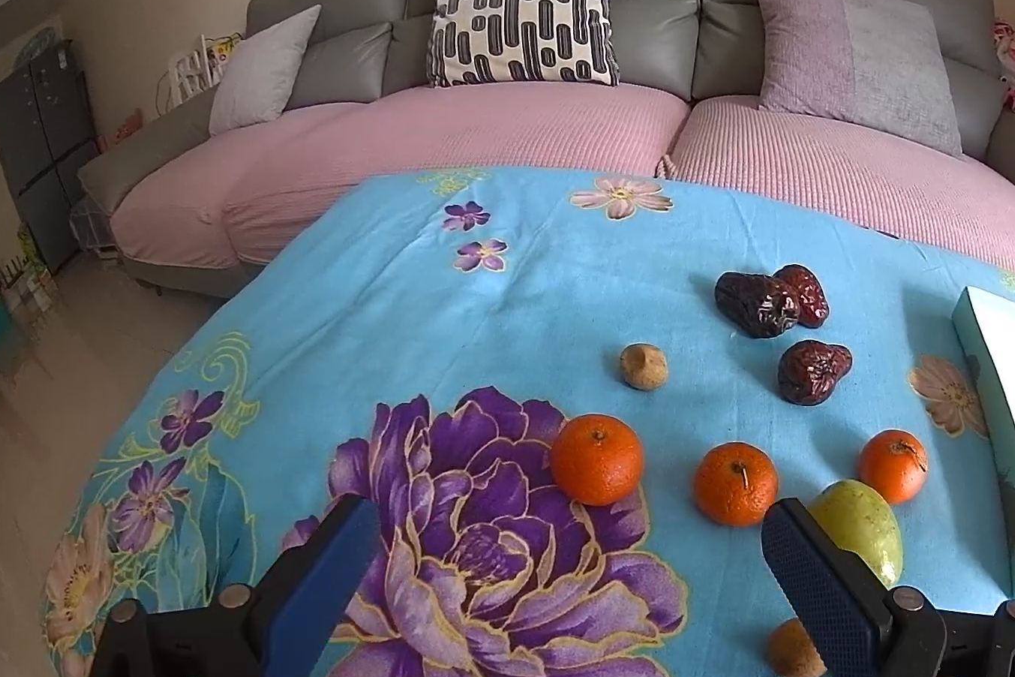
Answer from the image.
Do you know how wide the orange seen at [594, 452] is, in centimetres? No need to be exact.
About 4 cm
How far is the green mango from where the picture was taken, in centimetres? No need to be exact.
About 15 cm
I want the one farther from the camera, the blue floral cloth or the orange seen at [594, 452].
The orange
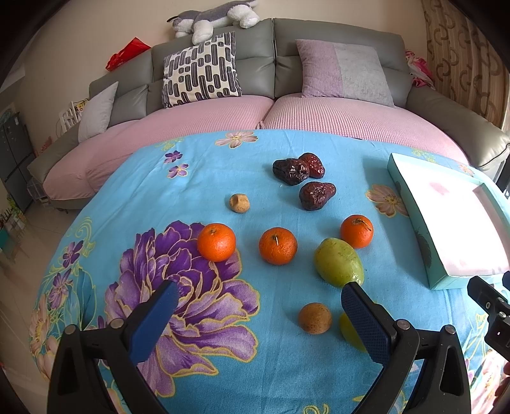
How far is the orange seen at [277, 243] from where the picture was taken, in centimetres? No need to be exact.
About 17 cm
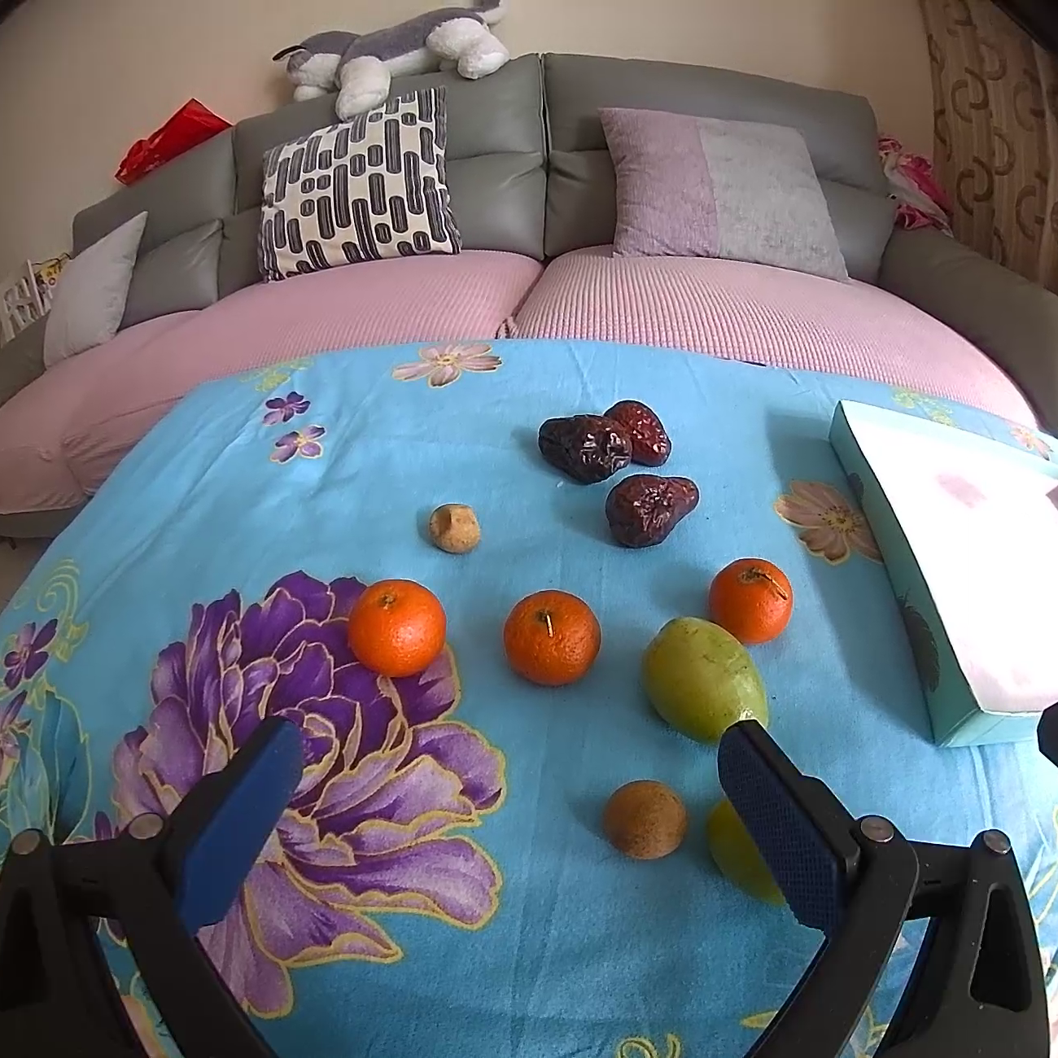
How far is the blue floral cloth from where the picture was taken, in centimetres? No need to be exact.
About 13 cm
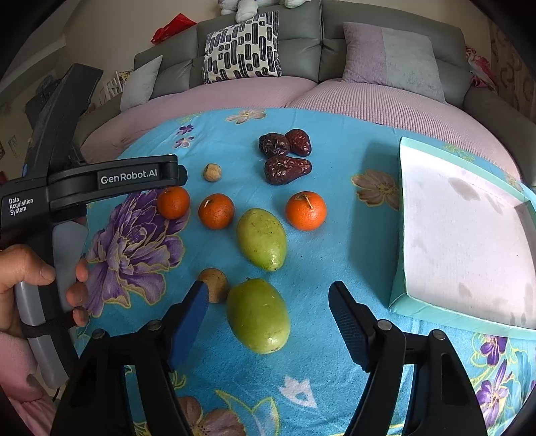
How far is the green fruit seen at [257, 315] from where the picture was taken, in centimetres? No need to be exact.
About 11 cm
